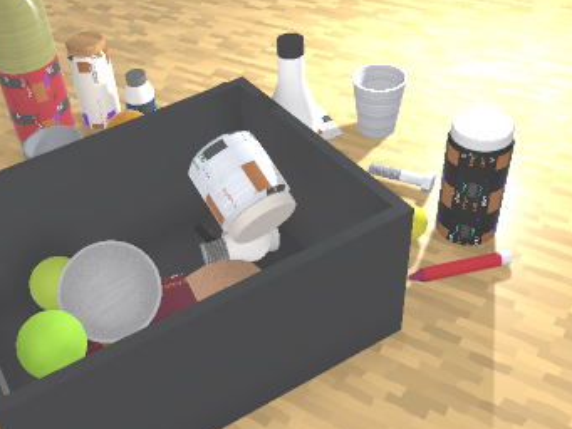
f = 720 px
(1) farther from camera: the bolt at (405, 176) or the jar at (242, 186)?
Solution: the bolt
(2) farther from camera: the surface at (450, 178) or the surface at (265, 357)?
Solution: the surface at (450, 178)
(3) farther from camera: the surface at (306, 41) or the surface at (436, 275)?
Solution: the surface at (306, 41)
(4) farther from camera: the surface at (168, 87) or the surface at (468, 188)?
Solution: the surface at (168, 87)
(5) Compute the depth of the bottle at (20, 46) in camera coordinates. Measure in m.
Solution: 0.90 m
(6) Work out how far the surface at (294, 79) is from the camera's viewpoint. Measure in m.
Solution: 0.82 m
